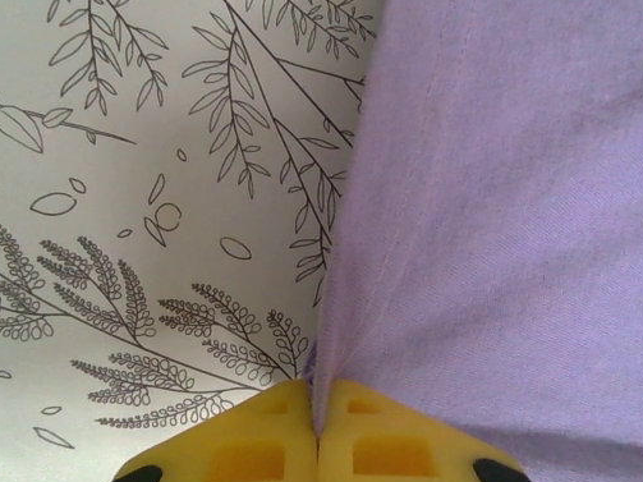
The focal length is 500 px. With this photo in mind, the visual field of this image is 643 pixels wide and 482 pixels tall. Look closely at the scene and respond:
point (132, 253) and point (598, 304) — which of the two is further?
point (598, 304)

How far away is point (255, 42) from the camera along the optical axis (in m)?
0.111

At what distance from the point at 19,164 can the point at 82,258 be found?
2.3cm

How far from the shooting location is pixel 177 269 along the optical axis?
0.363ft

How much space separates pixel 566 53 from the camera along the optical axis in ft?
0.412

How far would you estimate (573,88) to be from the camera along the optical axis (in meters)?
0.127

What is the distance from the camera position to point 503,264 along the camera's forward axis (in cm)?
12.7

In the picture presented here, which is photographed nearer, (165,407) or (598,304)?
(165,407)

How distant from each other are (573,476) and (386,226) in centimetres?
8.8

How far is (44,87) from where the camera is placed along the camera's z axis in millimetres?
101

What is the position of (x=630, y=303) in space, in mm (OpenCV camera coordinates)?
(84, 17, 137)

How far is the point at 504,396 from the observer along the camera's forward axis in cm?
13.2

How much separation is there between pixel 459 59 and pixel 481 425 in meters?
0.094

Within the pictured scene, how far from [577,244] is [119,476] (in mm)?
118

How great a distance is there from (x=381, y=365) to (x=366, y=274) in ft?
0.074

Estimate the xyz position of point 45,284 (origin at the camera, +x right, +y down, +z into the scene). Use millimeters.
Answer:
(-59, 9, 104)

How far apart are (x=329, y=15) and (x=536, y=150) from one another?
61 millimetres

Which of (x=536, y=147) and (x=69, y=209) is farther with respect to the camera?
(x=536, y=147)

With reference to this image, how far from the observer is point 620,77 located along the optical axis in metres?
0.129

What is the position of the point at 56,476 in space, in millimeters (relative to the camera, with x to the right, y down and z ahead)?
(-58, 51, 107)

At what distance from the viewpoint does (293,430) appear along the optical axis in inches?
2.89
